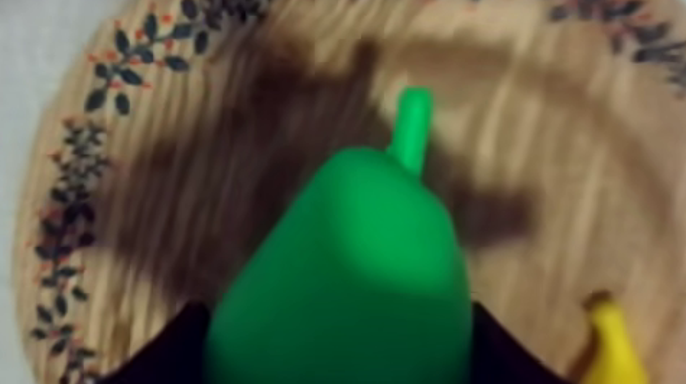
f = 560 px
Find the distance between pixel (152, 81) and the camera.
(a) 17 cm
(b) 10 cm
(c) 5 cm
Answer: a
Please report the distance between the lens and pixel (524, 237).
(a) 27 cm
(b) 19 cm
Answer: b
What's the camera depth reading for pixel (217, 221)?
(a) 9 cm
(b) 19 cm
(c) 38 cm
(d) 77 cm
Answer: b
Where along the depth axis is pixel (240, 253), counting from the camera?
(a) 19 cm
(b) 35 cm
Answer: a
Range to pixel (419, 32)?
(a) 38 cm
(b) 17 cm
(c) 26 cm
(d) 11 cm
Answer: b
